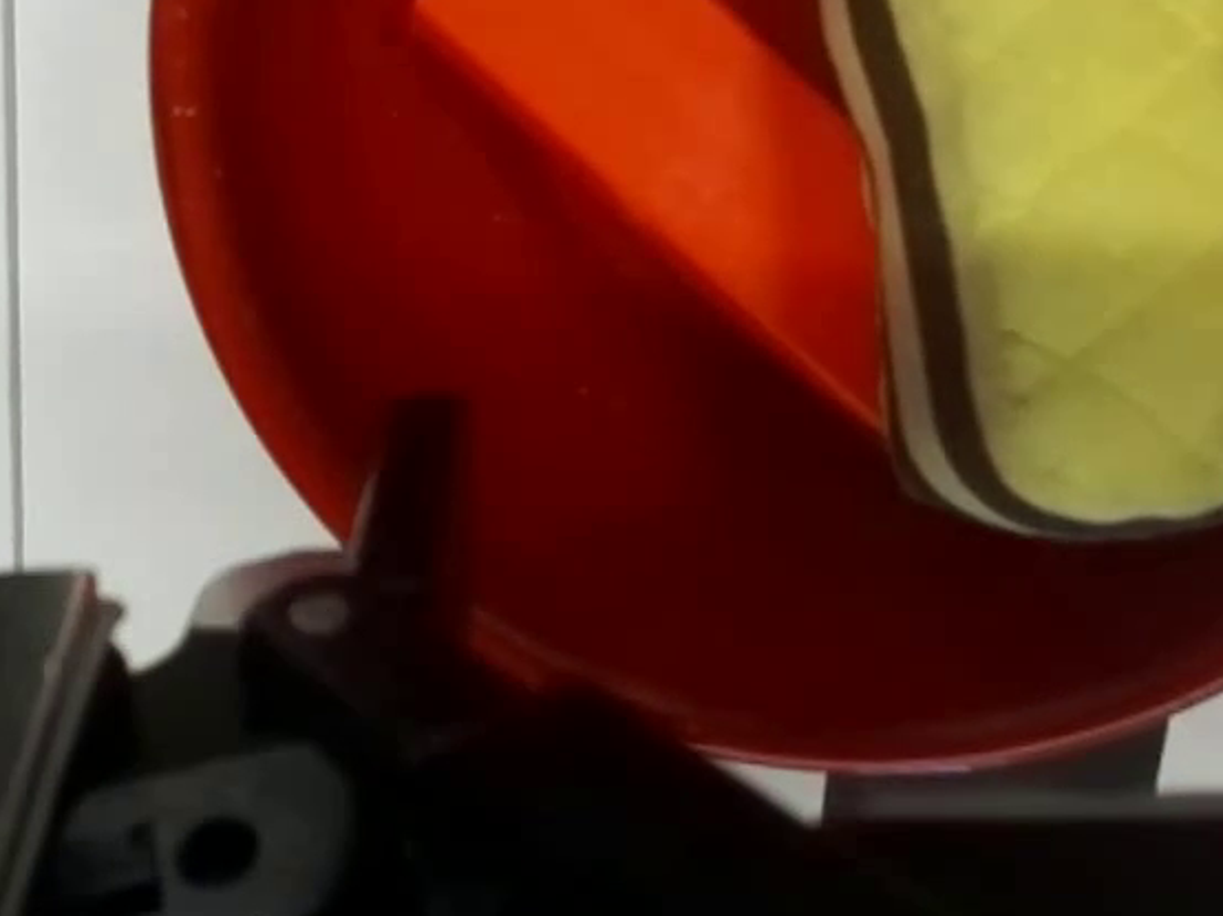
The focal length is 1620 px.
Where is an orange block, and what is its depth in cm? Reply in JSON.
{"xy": [592, 36], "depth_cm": 21.0}
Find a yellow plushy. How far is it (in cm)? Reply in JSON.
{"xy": [1062, 40], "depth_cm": 17.5}
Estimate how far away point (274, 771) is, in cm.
11.2
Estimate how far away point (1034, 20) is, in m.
0.176
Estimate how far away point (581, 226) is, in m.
0.231
